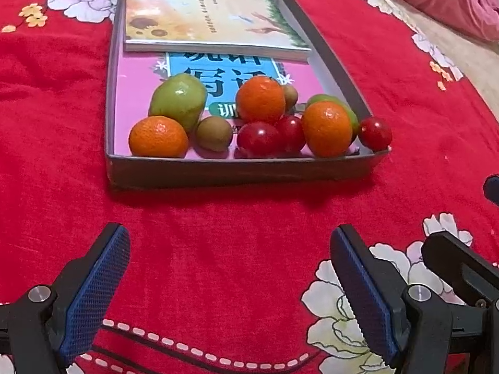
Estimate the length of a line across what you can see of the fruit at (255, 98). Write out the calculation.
Actual size: about 3.9 cm
Opposite edges: (236, 98), (285, 100)
Apparent size = sqrt((285 - 236)^2 + (100 - 98)^2) = 49 px
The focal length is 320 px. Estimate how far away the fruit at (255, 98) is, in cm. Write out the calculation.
Distance from the camera = focal length * actual size / apparent size = 320 * 3.9 / 49 = 25.5 cm
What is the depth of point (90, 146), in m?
0.220
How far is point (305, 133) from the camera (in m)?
0.228
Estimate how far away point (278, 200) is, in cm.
23.6
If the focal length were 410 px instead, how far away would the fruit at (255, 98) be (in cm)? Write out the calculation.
Distance from the camera = focal length * actual size / apparent size = 410 * 3.9 / 49 = 32.6 cm
